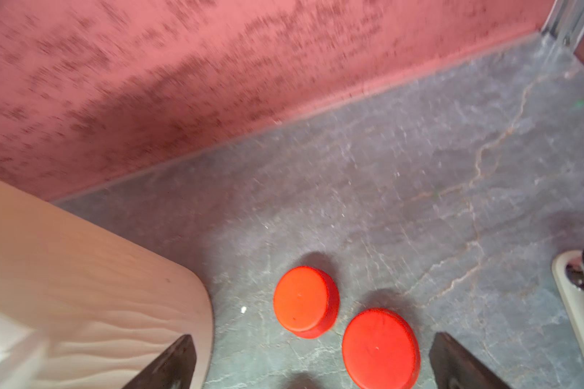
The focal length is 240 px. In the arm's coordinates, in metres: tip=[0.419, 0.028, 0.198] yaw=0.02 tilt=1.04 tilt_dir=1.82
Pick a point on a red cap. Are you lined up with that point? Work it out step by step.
Red cap: pixel (378, 345)
Where the gripper would land, going straight down: (372, 361)
Offset right in the picture ≈ 0.006 m
Offset up in the picture ≈ 0.011 m
Picture right, in the arm's axes = (cos(yaw), sin(yaw)) = (cos(0.02), sin(0.02)) = (1.000, 0.020)
Picture up, in the arm's axes = (-sin(yaw), cos(yaw)) = (-0.020, 1.000)
Move = offset right × picture right + offset up × picture up = 0.006 × (1.000, 0.020) + 0.011 × (-0.020, 1.000) = (0.006, 0.011) m
New position = tip + move = (0.419, 0.028) + (0.006, 0.011) = (0.425, 0.039) m
Length of the move = √(0.006² + 0.011²) = 0.013 m
Lined up (within 0.02 m)? 0.013 < 0.02, so yes
